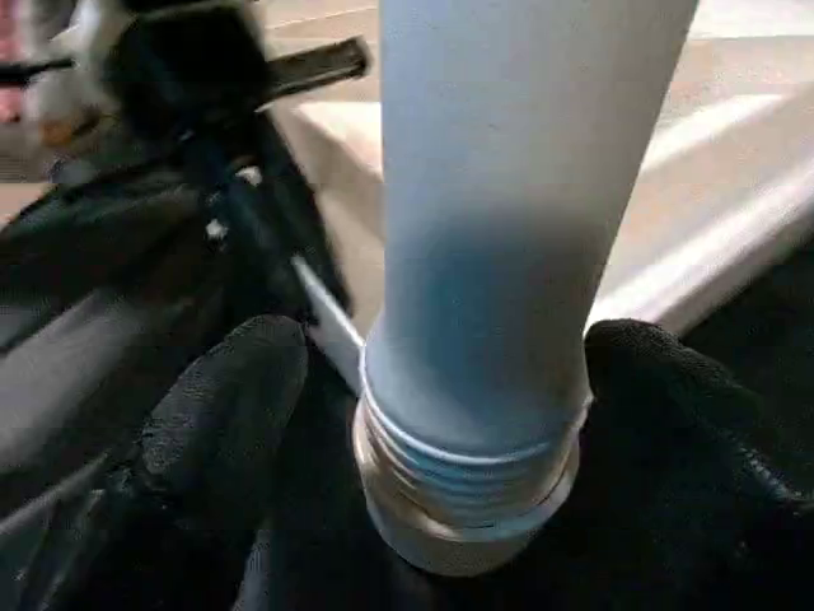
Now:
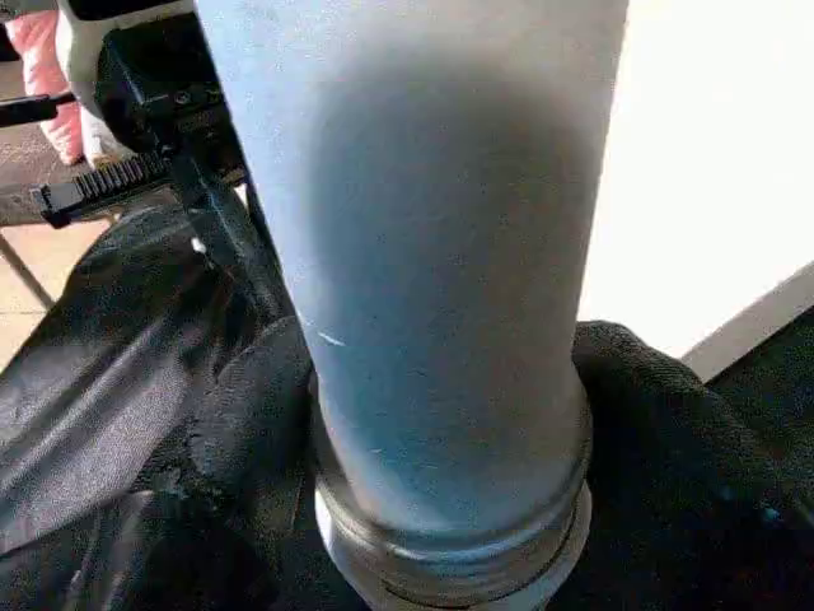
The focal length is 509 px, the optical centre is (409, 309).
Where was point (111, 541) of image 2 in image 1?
on the gripper
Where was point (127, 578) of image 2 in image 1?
on the gripper
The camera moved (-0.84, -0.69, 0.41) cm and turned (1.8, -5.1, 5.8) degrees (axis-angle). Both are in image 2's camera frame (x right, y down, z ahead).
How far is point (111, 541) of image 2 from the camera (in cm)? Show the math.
Same point in image 1: it moves with the camera, so can't triangulate
Depth ≈ 5.6 cm
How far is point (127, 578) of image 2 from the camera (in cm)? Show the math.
Same point in image 1: it moves with the camera, so can't triangulate
Depth ≈ 5.4 cm
